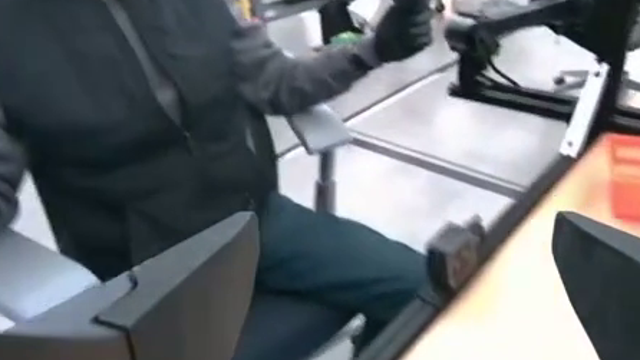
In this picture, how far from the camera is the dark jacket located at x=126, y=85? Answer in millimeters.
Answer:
709 mm.
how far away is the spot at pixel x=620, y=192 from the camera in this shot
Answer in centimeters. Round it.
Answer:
49 cm.
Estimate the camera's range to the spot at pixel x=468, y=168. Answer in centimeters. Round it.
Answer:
208 cm.
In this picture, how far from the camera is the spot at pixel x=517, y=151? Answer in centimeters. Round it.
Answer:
216 cm.
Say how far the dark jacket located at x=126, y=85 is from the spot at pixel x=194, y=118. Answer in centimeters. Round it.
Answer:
11 cm.
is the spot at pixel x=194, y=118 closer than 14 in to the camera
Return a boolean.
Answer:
False
